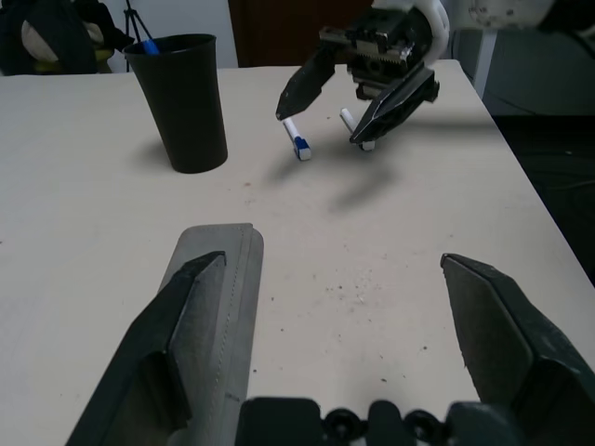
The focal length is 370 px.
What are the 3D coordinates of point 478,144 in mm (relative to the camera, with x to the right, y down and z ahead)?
(192, -86, 387)

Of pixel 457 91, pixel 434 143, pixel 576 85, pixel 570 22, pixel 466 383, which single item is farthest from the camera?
pixel 576 85

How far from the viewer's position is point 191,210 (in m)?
0.318

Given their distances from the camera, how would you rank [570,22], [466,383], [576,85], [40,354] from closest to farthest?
[466,383] → [40,354] → [570,22] → [576,85]

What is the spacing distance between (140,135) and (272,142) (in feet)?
0.591

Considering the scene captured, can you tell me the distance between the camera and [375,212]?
0.300 meters

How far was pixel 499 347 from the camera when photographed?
84 mm

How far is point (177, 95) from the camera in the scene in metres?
0.327

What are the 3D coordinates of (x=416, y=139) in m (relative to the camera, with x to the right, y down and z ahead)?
(0.131, -0.095, 0.404)

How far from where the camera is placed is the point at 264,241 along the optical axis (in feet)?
0.913

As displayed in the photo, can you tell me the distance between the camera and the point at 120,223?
1.011ft

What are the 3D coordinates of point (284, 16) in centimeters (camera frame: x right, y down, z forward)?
(-7.5, -110.6, 191.6)

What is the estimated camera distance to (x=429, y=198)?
0.313 m

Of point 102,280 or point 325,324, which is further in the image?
point 102,280

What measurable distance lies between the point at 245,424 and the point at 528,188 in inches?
13.41

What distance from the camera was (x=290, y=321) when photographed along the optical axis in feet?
0.713

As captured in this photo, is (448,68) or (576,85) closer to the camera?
(448,68)

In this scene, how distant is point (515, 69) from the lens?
6.169 ft

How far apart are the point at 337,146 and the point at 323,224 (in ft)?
0.470

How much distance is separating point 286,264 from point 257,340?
2.54 inches

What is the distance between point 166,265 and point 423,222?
197 mm

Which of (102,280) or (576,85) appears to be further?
(576,85)

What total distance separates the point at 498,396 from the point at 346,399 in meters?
0.109
